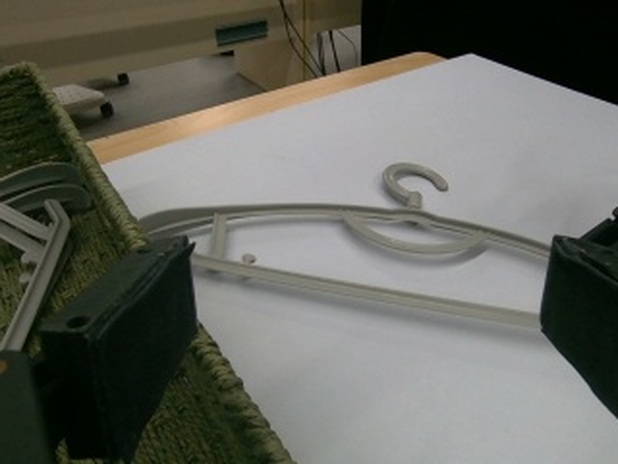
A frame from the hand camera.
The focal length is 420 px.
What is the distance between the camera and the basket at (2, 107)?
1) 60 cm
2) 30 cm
2) 30 cm

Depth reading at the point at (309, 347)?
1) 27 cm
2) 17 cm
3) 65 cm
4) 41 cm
1) 27 cm

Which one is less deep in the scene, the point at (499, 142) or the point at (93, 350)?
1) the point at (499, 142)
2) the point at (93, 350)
2) the point at (93, 350)

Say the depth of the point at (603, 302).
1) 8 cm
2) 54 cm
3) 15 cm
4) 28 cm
1) 8 cm

